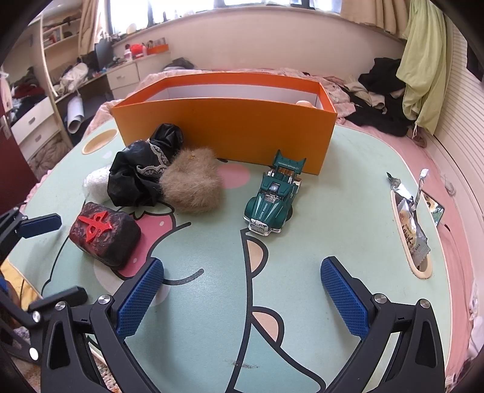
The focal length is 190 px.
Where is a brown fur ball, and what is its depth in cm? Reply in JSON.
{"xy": [190, 183], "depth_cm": 14.6}
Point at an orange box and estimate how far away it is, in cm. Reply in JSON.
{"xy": [246, 116], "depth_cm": 15.6}
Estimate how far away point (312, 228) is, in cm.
15.2
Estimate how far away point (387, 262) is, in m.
0.121
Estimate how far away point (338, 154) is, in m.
0.219
